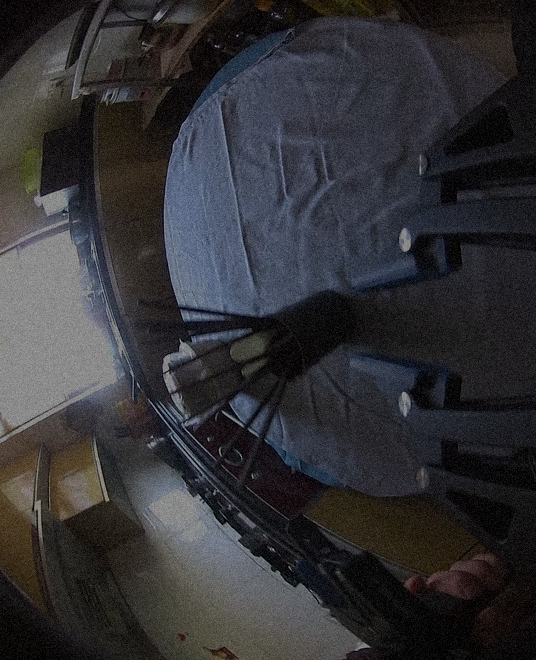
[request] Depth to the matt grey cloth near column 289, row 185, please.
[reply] ~29.8 cm
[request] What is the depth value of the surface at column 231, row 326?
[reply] ~26.8 cm
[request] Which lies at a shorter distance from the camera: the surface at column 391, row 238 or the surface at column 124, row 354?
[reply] The surface at column 391, row 238
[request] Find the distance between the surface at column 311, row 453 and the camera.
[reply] ~50.7 cm
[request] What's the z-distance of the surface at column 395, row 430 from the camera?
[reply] ~32.7 cm
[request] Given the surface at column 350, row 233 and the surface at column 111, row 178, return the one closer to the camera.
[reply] The surface at column 350, row 233
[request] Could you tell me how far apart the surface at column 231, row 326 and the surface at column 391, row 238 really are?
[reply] ~19.4 cm
